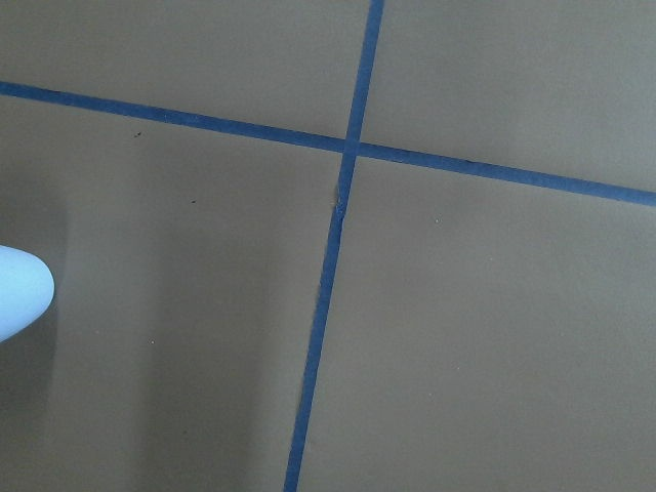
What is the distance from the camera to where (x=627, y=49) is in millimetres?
346

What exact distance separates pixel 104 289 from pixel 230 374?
115 mm

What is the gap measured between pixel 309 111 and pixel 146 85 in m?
0.123

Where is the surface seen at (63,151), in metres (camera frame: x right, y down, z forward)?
(-0.200, -0.070, 0.356)

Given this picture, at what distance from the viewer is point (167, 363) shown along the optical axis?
361mm

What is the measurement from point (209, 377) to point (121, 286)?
3.79 inches

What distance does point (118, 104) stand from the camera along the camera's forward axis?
0.354 meters

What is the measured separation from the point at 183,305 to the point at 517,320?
25.1 cm

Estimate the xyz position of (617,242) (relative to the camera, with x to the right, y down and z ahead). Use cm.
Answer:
(21.4, -0.2, 35.2)

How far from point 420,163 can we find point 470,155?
0.037 meters

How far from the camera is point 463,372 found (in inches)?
14.06

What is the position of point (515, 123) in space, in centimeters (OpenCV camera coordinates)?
(13.7, -8.9, 34.9)

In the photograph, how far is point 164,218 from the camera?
357 millimetres

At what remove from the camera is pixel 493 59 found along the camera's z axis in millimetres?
348

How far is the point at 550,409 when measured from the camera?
357 millimetres

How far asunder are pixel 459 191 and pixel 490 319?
0.324 feet

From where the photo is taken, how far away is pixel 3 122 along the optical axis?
356 millimetres

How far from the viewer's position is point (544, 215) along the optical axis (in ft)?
1.153
